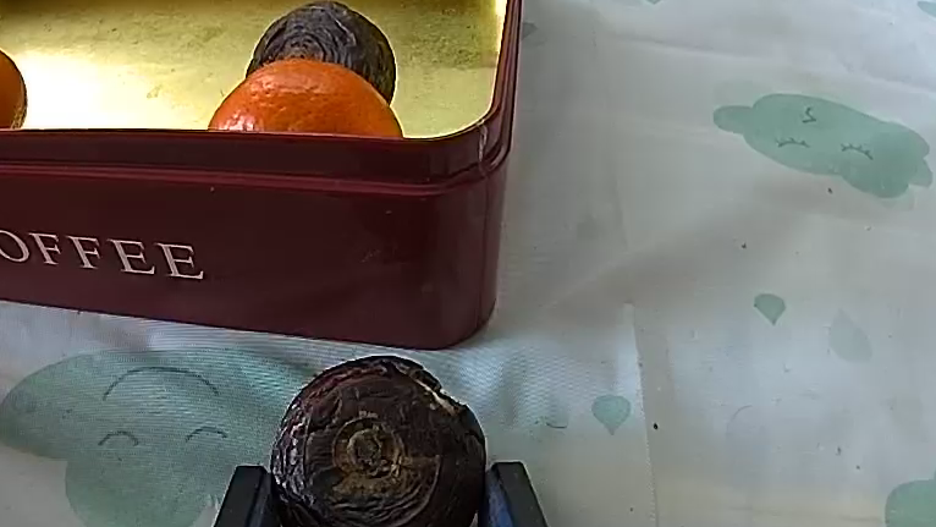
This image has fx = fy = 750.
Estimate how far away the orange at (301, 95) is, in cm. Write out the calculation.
Physical size ≈ 3.1 cm
Edges: (231, 92), (384, 99)
Size in the image = √((384 - 231)² + (99 - 92)²) = 153 px
Distance = focal length · physical size / size in the image = 750 · 3.1 / 153 = 15.2 cm
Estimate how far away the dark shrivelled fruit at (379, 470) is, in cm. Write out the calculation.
Physical size ≈ 3.4 cm
Edges: (286, 414), (469, 524)
Size in the image = √((469 - 286)² + (524 - 414)²) = 214 px
Distance = focal length · physical size / size in the image = 750 · 3.4 / 214 = 11.9 cm
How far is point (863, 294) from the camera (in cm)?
15.3
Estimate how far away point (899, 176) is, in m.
0.179
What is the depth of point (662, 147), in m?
0.188
